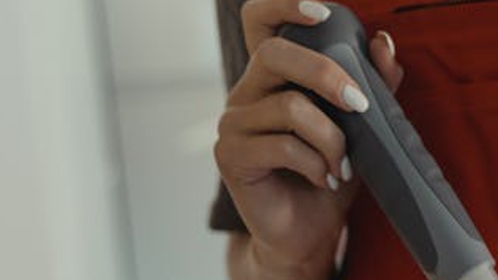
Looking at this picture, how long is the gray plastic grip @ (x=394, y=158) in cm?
13.7 cm

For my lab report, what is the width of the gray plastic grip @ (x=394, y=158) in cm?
3.1 cm

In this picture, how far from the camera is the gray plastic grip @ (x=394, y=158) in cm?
92.1 cm

